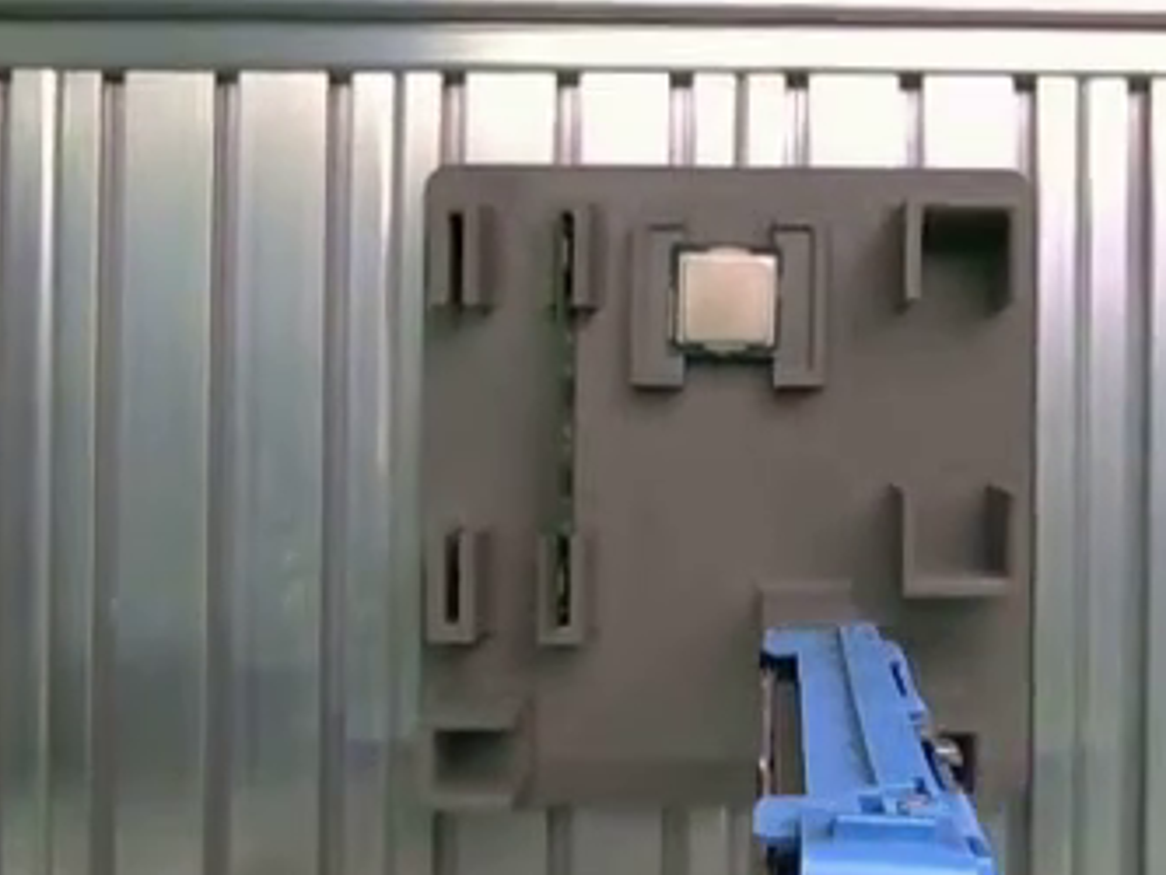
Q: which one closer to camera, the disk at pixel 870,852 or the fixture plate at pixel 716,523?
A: The nearer one is the disk.
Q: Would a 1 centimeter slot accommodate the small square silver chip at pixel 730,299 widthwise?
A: No.
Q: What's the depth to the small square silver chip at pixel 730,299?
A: 46 centimeters, roughly.
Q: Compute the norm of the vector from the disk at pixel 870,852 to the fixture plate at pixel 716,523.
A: ~34 centimeters
